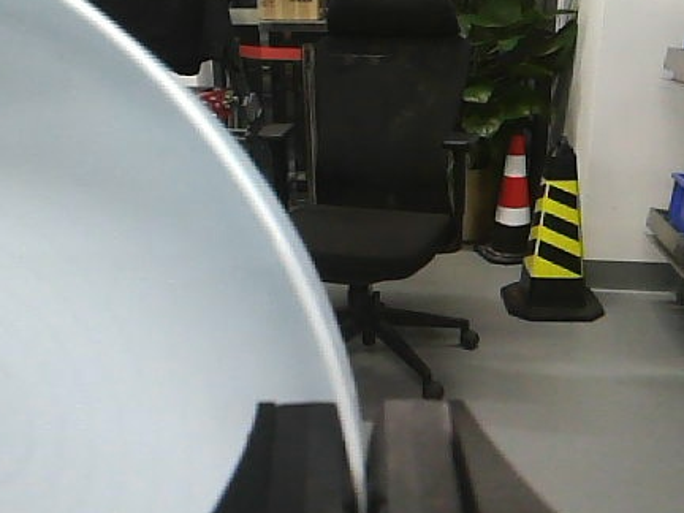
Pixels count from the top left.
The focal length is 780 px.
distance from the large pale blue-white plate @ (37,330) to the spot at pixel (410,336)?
Looks like 245cm.
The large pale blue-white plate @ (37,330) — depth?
Somewhere near 16cm.
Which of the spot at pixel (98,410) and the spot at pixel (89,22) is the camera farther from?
The spot at pixel (98,410), by depth.
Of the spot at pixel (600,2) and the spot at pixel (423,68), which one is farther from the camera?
Probably the spot at pixel (600,2).
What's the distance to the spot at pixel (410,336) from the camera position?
I'd estimate 258cm.
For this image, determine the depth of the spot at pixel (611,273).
I'd estimate 294cm.
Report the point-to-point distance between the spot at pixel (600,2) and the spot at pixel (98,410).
I get 284cm.
